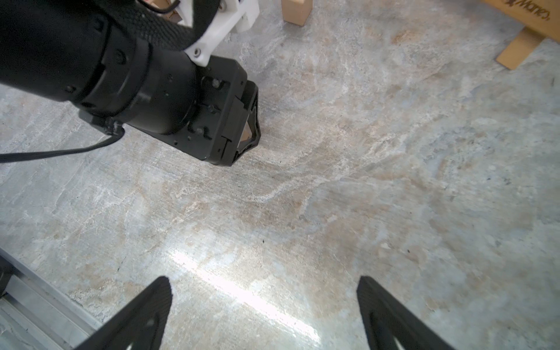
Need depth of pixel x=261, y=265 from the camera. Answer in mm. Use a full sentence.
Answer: The estimated depth of pixel x=261, y=265 from the camera is 212 millimetres.
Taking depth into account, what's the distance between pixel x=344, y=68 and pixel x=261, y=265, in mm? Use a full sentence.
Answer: The direct distance between pixel x=344, y=68 and pixel x=261, y=265 works out to 234 millimetres.
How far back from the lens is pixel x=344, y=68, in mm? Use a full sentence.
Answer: The depth at pixel x=344, y=68 is 235 millimetres.
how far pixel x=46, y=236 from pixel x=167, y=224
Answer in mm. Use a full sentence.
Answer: As the crow flies, pixel x=46, y=236 to pixel x=167, y=224 is 190 millimetres.
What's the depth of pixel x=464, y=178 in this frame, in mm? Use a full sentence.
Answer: Pixel x=464, y=178 has a depth from the camera of 191 millimetres.
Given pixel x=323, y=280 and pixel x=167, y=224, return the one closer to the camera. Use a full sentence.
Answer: Between pixel x=167, y=224 and pixel x=323, y=280, the nearer to the camera turns out to be pixel x=323, y=280.
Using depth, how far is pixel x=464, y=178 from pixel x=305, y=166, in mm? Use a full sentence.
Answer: distance from pixel x=464, y=178 to pixel x=305, y=166 is roughly 153 millimetres
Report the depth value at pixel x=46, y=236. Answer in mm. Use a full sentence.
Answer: The depth at pixel x=46, y=236 is 273 millimetres.
